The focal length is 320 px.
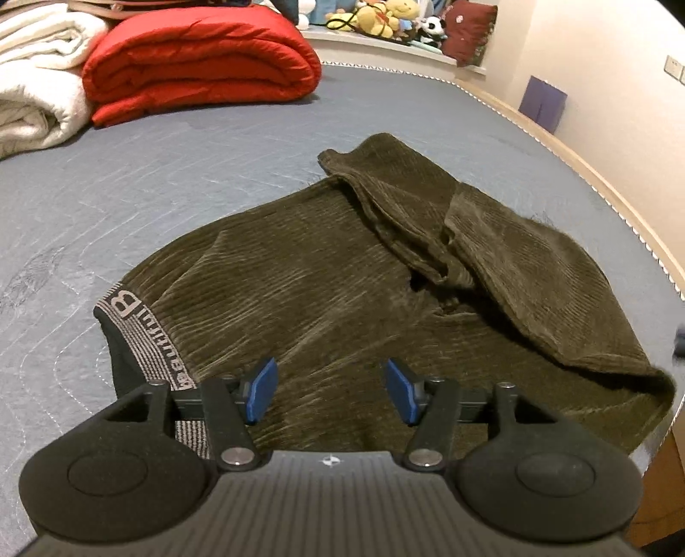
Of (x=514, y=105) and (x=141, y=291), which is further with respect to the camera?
(x=514, y=105)

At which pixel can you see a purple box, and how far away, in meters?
[543, 102], 0.978 meters

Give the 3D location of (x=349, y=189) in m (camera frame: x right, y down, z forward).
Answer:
(0.020, -0.133, 0.405)

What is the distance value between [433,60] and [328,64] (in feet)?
1.585

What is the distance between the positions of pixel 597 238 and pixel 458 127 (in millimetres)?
459

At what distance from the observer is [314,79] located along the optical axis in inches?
24.65

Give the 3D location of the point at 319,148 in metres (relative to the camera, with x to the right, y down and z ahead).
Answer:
(-0.024, -0.242, 0.509)

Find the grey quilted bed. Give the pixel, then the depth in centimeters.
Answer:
[171,171], 41.4 centimeters

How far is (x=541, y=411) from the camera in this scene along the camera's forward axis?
73mm

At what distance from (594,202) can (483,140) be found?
1.196 feet

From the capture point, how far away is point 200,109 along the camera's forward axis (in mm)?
596

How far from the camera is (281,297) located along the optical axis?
10.94 inches

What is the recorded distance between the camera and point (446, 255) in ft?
0.924

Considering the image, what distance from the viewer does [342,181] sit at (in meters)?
0.405

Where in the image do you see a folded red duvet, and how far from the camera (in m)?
[201, 64], 0.505 m

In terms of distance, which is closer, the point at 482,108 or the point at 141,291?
the point at 141,291

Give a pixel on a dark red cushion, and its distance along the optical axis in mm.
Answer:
(469, 31), 984 mm

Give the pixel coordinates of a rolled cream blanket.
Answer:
(38, 77)

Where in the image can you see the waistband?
[137, 338]

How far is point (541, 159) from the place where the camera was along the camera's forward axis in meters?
0.740

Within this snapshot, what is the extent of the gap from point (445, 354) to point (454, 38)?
152.1cm

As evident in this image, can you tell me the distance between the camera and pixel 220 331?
0.800 ft

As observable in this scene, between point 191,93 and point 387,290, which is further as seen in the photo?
point 191,93
